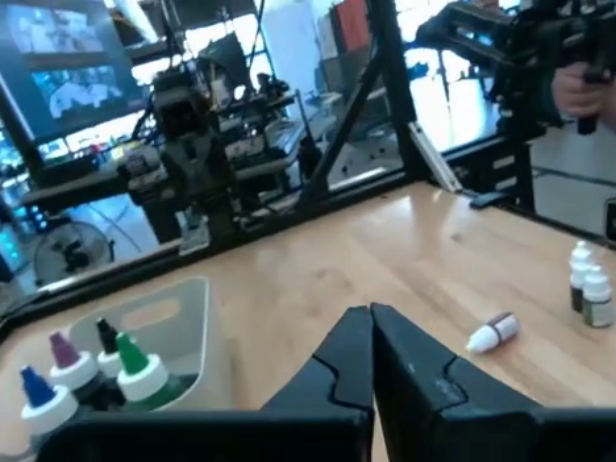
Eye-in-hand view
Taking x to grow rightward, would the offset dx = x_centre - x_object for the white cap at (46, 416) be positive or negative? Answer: Positive.
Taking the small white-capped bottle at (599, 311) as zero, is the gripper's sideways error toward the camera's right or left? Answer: Left.
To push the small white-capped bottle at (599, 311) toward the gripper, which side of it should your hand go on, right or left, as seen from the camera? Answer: Right.
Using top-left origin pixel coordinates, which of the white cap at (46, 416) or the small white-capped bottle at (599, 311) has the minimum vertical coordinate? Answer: The small white-capped bottle.
